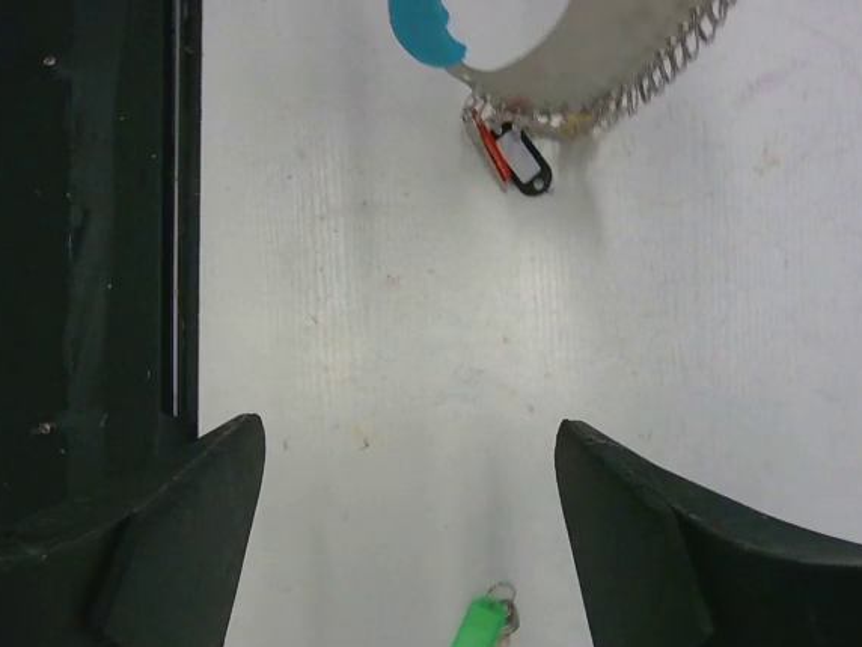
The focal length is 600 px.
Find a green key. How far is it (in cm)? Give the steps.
Pixel: (486, 619)
Edge pixels: (460, 628), (496, 644)
Span in the image = sqrt((496 - 460)^2 + (644 - 628)^2) = 39 px
Actual span ≈ 2.2 cm
Distance from the camera = focal length * actual span / span in the image = 600 * 2.2 / 39 = 33.8 cm
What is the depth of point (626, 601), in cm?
10.0
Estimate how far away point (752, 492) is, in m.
0.340
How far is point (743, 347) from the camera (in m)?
0.344
